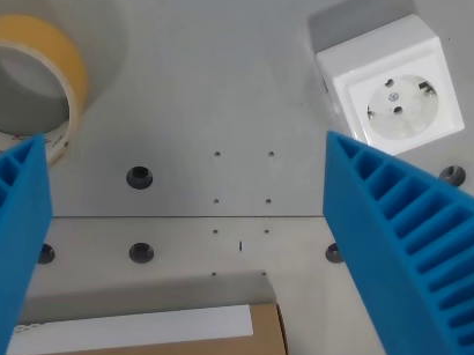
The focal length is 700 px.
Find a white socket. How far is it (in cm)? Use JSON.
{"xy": [386, 76], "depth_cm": 39.1}
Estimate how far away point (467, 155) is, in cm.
47.0
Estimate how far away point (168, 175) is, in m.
0.473
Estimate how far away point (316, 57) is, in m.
0.435
